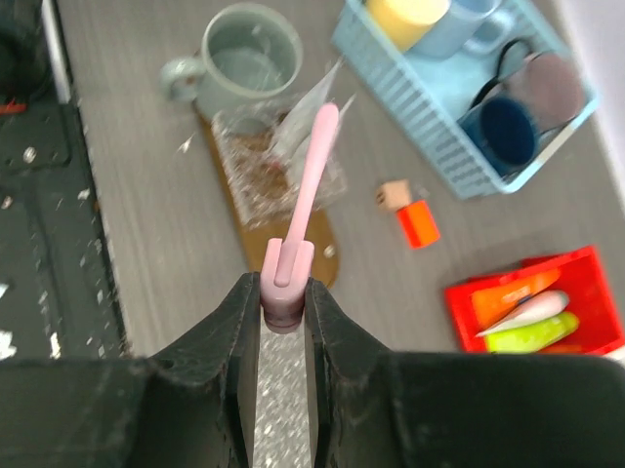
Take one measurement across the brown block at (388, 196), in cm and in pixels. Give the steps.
Real span ≈ 4.1 cm
Edge pixels: (376, 199), (410, 191)
Apparent span = √((410 − 376)² + (199 − 191)²) = 35 px
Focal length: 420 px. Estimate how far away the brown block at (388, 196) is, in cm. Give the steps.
Distance = focal length × real span ÷ apparent span = 420 × 4.1 ÷ 35 = 49.2 cm
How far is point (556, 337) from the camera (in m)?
0.509
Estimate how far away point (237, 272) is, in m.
0.462
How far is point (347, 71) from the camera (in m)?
0.538
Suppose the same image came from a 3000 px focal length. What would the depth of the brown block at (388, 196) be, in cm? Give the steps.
Distance = focal length × real span ÷ apparent span = 3000 × 4.1 ÷ 35 = 351.4 cm
